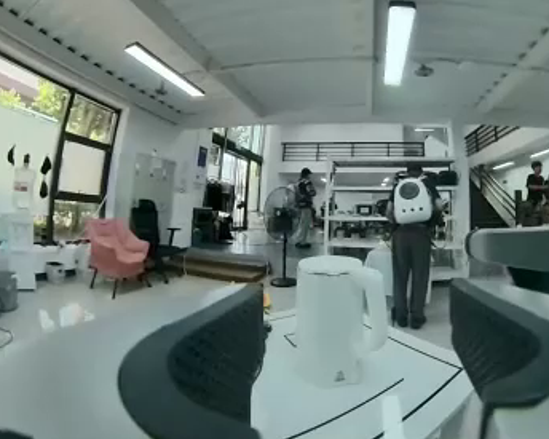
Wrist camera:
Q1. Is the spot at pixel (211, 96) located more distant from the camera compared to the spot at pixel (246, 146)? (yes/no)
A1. no

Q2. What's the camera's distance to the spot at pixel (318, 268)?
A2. approximately 0.46 m

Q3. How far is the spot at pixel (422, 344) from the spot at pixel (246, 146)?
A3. approximately 5.26 m

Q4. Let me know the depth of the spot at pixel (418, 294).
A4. approximately 2.03 m

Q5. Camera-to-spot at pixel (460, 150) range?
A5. approximately 2.90 m

